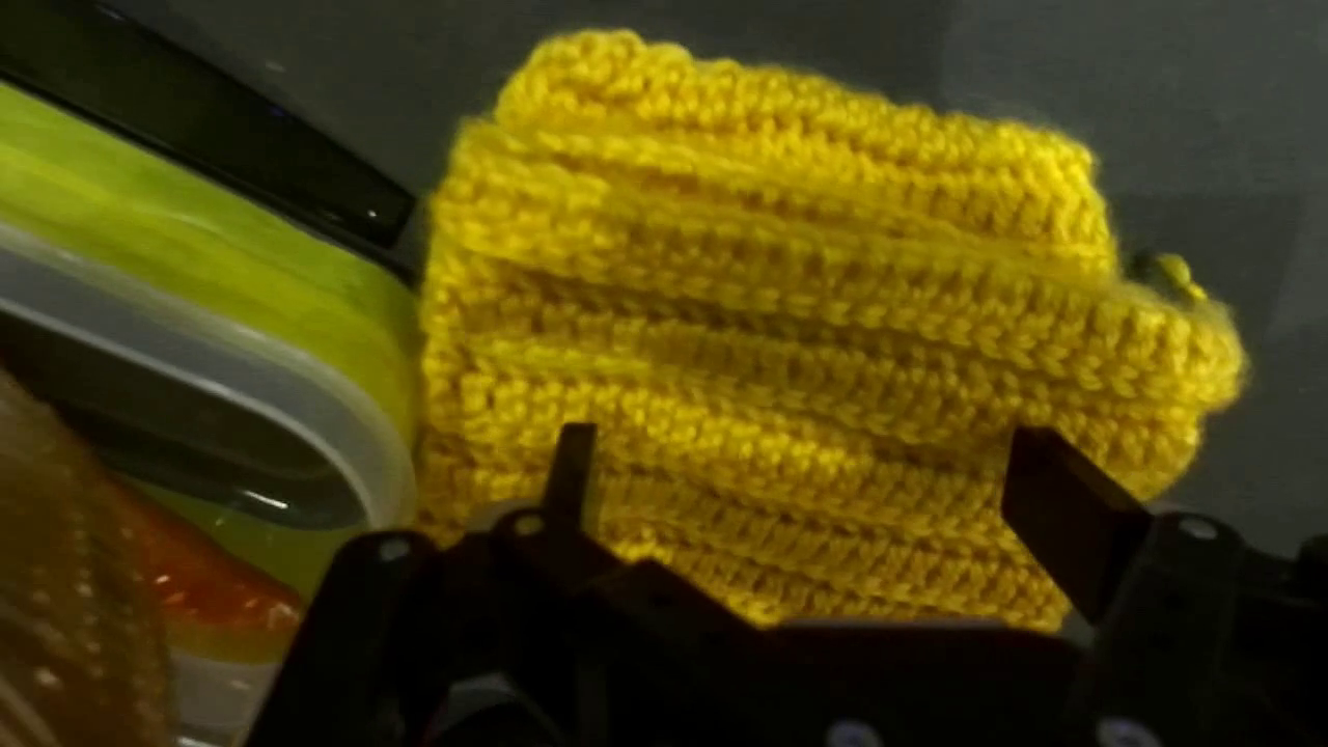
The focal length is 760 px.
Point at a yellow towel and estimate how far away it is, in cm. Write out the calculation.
Pixel: (787, 292)
Endpoints: (425, 264), (1200, 447)
Span in the image = √((1200 - 425)² + (447 - 264)²) = 796 px
Real span ≈ 16.7 cm
Distance = focal length · real span / span in the image = 760 · 16.7 / 796 = 15.9 cm
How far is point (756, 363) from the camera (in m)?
0.16
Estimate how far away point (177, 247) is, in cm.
14.8
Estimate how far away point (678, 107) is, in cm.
15.2
